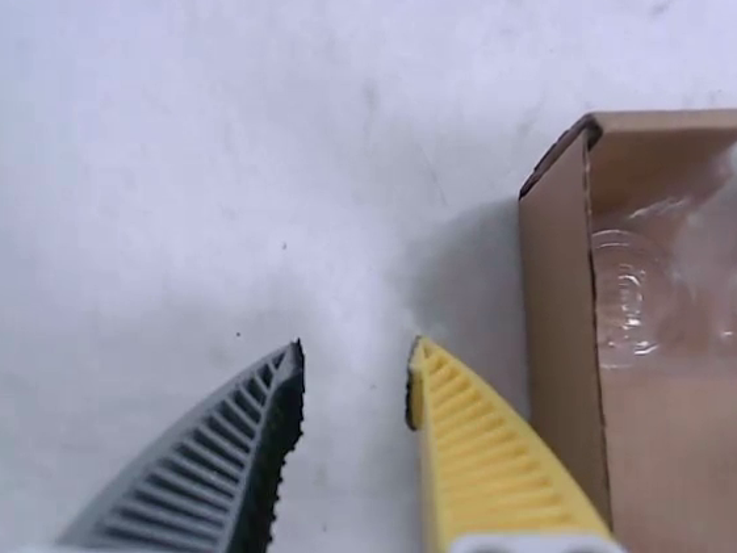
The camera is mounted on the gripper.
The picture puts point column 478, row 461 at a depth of 9.7 centimeters.
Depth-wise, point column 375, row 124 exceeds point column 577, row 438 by 4.1 centimeters.
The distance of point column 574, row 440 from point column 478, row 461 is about 3.4 centimeters.
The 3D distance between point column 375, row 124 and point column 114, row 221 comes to 7.3 centimeters.
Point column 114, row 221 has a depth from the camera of 15.1 centimeters.
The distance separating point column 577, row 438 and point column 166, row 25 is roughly 14.3 centimeters.
